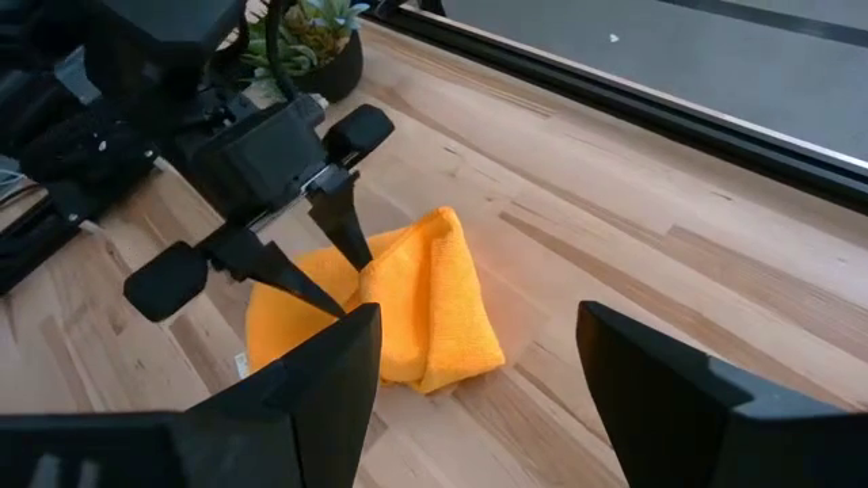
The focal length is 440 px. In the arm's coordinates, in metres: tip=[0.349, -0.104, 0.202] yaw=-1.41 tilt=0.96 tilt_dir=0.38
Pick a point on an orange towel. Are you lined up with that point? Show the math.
Orange towel: at (441, 347)
Going straight down, the gripper lands at: (555, 443)
Gap right in the picture ≈ -0.067 m
Gap up in the picture ≈ 0.061 m
Picture right, in the arm's axes = (cos(yaw), sin(yaw)) = (cos(-1.41), sin(-1.41)) = (0.160, -0.987)
Picture up, in the arm's axes = (-sin(yaw), cos(yaw)) = (0.987, 0.160)
Move = gap right * picture right + gap up * picture up = -0.067 * (0.160, -0.987) + 0.061 * (0.987, 0.160) = (0.049, 0.076) m
Target = tip + move = (0.349, -0.104) + (0.049, 0.076) = (0.398, -0.028) m
Length of the move = sqrt(0.049^2 + 0.076^2) = 0.090 m
Lined up (within 0.02 m)? 0.090 >= 0.02, so no
